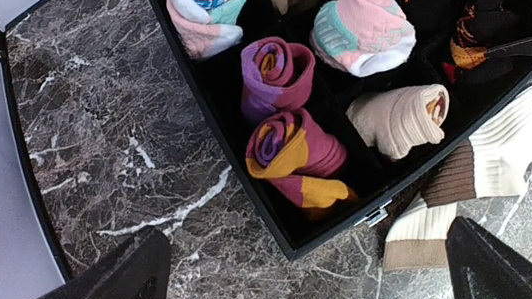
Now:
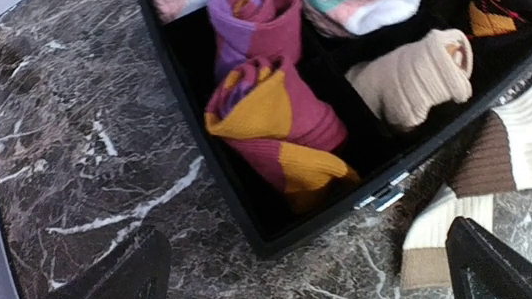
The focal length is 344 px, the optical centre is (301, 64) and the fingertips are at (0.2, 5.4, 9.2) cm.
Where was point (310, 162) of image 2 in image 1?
[323, 191]
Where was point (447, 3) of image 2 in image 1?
[434, 44]
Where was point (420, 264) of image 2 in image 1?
[398, 252]
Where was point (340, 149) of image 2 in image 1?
[342, 169]
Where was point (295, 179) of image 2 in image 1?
[311, 200]
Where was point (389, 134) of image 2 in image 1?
[379, 165]
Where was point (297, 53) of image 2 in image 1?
[309, 93]
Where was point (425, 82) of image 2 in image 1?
[409, 133]
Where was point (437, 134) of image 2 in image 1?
[415, 171]
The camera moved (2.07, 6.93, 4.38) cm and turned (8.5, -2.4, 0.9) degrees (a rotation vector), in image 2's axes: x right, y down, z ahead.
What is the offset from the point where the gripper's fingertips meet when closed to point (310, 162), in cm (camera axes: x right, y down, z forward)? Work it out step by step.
Match in image 1: (323, 191)
Lens distortion: small
With the camera's turn undone = (323, 191) rotated by (-8.5, 2.4, -0.9) degrees = (342, 253)
Disparity in y = 253 − 162 = 91 px
Pixels from centre = 253 − 64 = 189 px
Depth = (focal length × move down − pixels from centre × move ahead) / disparity = (344 × 6.93 − 189 × 4.38) / 91 = (2383.92 − 827.82) / 91 = 1556.1 / 91 = 17.1 cm
Right of the camera ≈ 0.5 cm
Down from the camera ≈ 5.0 cm
Offset = (right, down, depth) − fingertips = (0.5, 5.0, 17.1) − (0.2, 5.4, 9.2) = (0.3, -0.4, 7.9) cm
Between the fingers? no
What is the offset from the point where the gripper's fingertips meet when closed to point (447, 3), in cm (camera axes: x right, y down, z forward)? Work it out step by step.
Match in image 1: (434, 44)
Lens distortion: significant, but it mostly cancels in the depth
With the camera's turn undone = (434, 44) rotated by (-8.5, 2.4, -0.9) degrees = (451, 93)
Disparity in y = 93 − 3 = 90 px
Pixels from centre = 93 − 64 = 29 px
Depth = (focal length × move down − pixels from centre × move ahead) / disparity = (344 × 6.93 − 29 × 4.38) / 90 = (2383.92 − 127.02) / 90 = 2256.9 / 90 = 25.1 cm
Right of the camera ≈ 11.4 cm
Down from the camera ≈ -4.8 cm
Offset = (right, down, depth) − fingertips = (11.4, -4.8, 25.1) − (0.2, 5.4, 9.2) = (11.2, -10.2, 15.9) cm
Between the fingers? no
